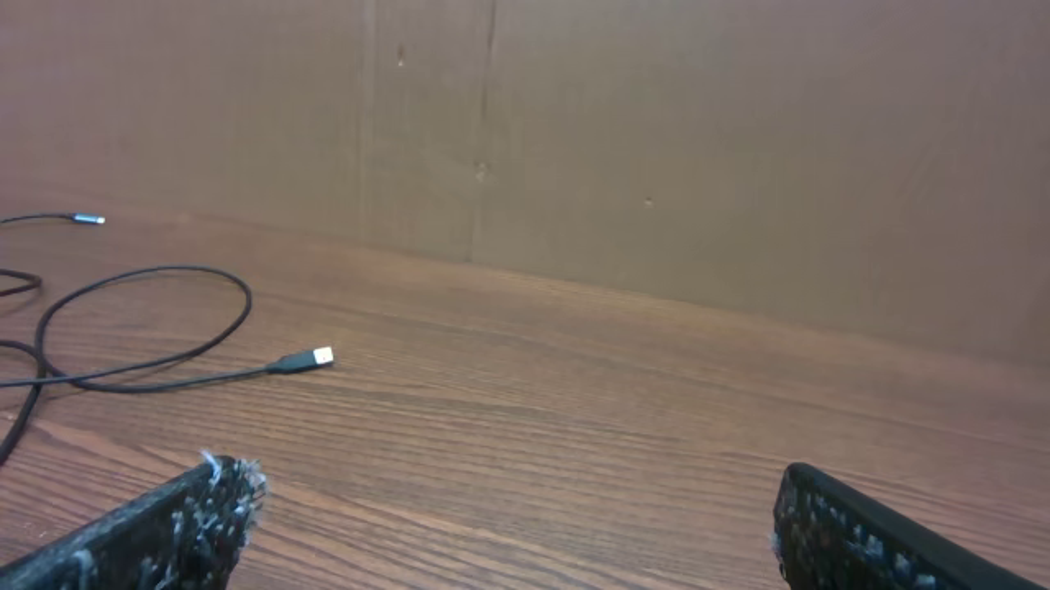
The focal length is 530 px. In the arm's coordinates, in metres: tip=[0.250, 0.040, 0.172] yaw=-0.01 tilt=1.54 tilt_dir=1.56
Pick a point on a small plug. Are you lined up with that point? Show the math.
Small plug: pixel (309, 359)
Spot straight below the gripper: below the image
Offset right in the image ≈ -0.153 m
Offset up in the image ≈ 0.286 m
Image right, in the arm's axes = (cos(yaw), sin(yaw)) = (cos(-0.01), sin(-0.01)) = (1.000, -0.010)
Image up, in the arm's axes = (-sin(yaw), cos(yaw)) = (0.010, 1.000)
Move = offset right × image right + offset up × image up = -0.153 × (1.000, -0.010) + 0.286 × (0.010, 1.000) = (-0.150, 0.288) m
Goal = tip + move = (0.250, 0.040) + (-0.150, 0.288) = (0.100, 0.328) m
Length of the move = √((-0.150)² + 0.288²) = 0.325 m
Lined up (within 0.02 m)? 0.325 ≥ 0.02, so no
